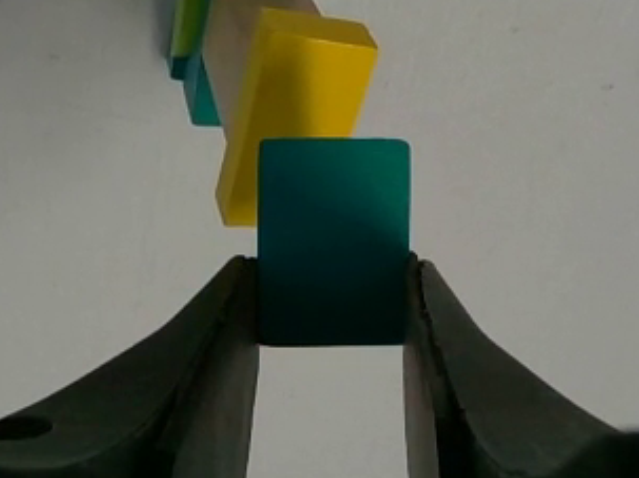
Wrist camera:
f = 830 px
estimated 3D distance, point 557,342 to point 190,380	35.4cm
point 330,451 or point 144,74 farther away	Point 330,451
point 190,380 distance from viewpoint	9.2cm
